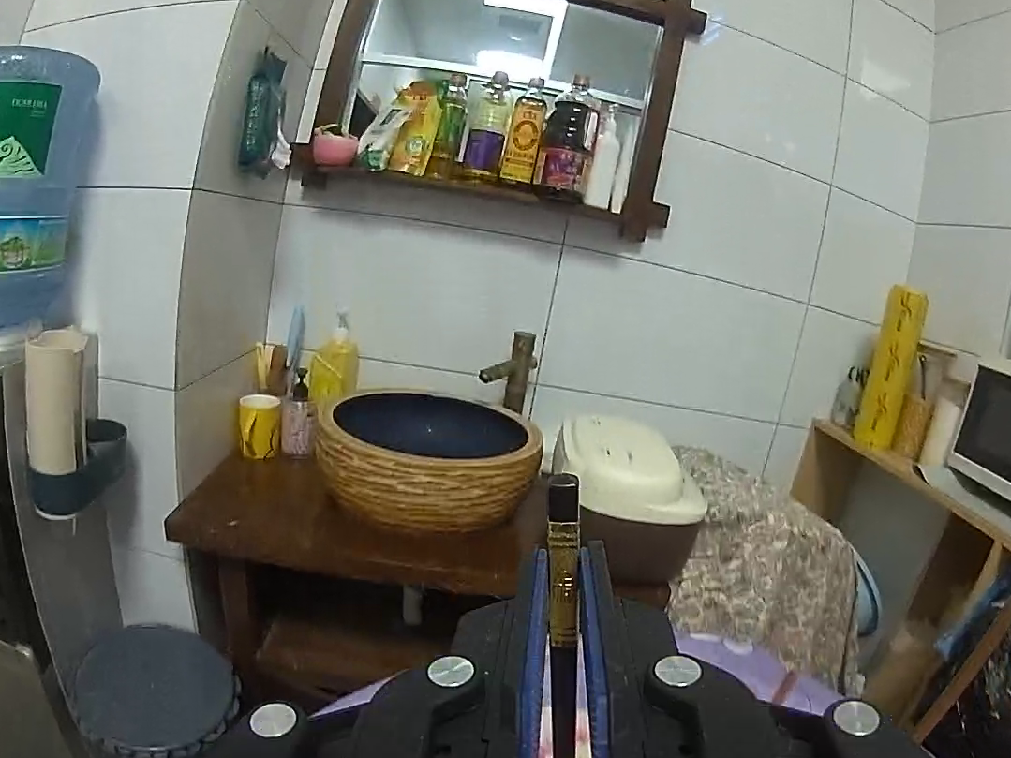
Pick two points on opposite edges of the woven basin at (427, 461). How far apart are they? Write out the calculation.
True size ≈ 34.5 cm
Edges: (314, 449), (534, 479)
Size in the image = sqrt((534 - 314)^2 + (479 - 449)^2) = 222 px
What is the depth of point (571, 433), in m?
0.906
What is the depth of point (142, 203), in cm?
62.5
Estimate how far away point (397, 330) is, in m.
1.132
